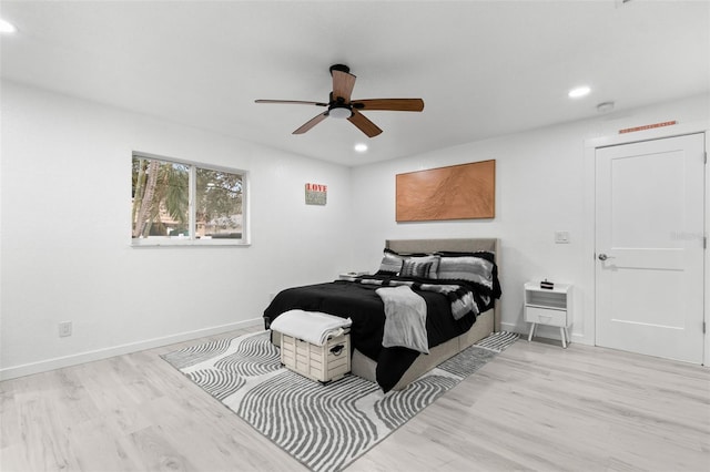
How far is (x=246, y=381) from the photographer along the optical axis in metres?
2.60

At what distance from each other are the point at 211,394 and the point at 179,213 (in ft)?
7.54

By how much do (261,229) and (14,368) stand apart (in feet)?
8.53

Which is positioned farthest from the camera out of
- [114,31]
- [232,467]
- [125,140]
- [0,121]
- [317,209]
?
[317,209]

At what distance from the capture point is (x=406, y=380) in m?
2.50

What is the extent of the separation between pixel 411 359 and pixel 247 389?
125 cm

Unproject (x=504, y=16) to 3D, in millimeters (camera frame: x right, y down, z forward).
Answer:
(881, -1300, 1934)

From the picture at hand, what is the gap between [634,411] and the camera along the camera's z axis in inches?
84.7

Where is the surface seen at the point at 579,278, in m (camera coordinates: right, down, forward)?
(2.45, 0.47, 3.57)

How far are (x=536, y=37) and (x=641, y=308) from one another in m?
2.82

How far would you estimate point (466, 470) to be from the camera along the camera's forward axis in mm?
1604

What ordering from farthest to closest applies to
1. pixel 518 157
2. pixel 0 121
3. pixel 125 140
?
pixel 518 157, pixel 125 140, pixel 0 121

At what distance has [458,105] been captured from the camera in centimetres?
319

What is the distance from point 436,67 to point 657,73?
5.84 ft

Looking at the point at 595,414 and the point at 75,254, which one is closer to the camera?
the point at 595,414

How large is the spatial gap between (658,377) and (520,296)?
1.43 m

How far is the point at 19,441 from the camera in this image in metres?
1.83

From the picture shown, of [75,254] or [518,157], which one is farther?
[518,157]

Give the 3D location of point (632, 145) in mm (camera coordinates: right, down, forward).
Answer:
(2768, -901, 3262)

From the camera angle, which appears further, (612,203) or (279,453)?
(612,203)

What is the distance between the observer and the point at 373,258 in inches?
214

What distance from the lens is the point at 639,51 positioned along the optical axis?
2277 millimetres

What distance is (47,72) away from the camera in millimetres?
2562
